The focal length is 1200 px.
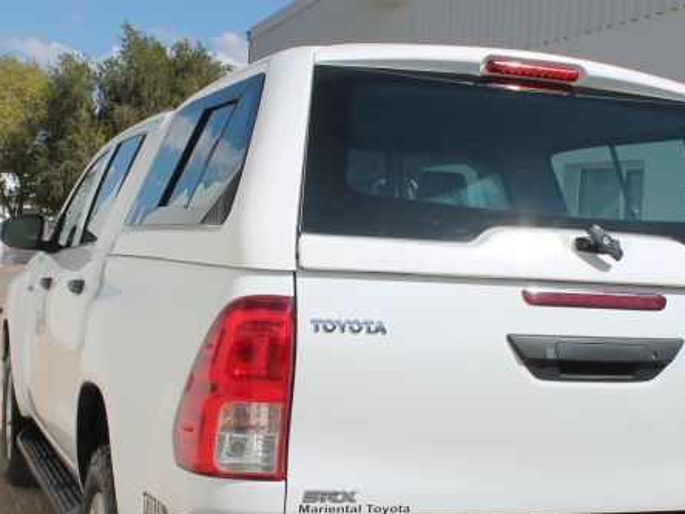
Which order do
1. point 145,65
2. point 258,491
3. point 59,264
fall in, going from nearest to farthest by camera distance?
point 258,491 < point 59,264 < point 145,65

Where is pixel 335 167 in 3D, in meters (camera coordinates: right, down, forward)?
(-0.02, -0.23, 3.13)

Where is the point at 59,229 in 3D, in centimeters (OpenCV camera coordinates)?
(-146, -14, 619)

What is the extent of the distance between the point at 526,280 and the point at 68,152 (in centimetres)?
2180

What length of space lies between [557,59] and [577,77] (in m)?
0.09

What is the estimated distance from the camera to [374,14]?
50.3 ft

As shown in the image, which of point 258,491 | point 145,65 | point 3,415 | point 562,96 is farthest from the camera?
point 145,65

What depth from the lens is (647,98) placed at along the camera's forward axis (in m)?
3.77

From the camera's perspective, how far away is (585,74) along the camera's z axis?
3635mm

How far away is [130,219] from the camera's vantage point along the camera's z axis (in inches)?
174

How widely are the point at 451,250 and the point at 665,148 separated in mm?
1210

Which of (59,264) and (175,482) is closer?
(175,482)

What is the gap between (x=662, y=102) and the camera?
3.80 metres

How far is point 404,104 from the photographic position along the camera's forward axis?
3.45 metres

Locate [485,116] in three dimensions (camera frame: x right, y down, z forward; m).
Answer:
(0.41, -0.41, 3.53)

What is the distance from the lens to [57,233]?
20.0ft

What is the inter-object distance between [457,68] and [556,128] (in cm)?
39

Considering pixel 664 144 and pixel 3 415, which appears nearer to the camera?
pixel 664 144

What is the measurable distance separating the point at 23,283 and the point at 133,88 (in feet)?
59.7

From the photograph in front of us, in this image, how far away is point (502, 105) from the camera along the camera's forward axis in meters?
3.55

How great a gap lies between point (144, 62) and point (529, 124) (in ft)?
70.2

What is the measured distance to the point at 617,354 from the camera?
3.13m

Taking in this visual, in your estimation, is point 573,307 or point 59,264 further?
point 59,264
